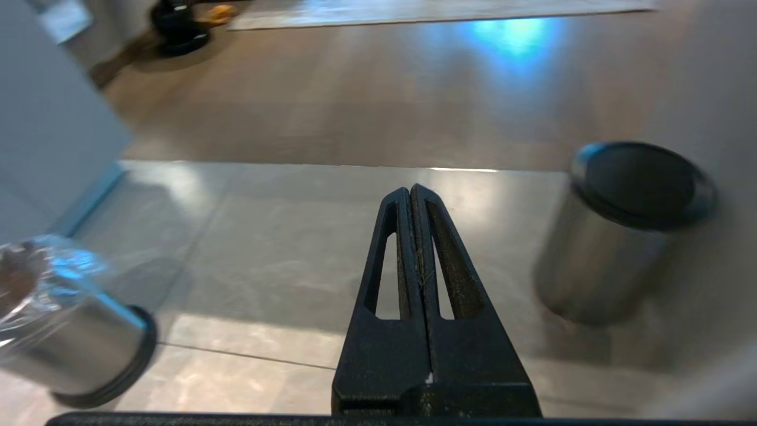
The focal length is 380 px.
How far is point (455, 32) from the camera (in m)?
1.64
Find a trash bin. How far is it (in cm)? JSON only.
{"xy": [640, 197], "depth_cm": 57.5}
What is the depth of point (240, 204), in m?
1.08
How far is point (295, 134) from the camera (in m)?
1.27
